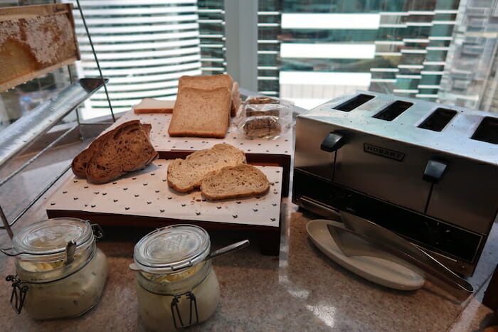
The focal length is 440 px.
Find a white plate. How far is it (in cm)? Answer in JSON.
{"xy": [364, 263], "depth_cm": 60.2}
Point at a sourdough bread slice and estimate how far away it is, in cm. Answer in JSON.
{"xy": [92, 148], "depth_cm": 71.2}
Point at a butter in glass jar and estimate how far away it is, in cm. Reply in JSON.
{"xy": [57, 269], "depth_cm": 50.5}
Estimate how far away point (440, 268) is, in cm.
55.8
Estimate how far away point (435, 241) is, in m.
0.573
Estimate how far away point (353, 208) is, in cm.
63.6
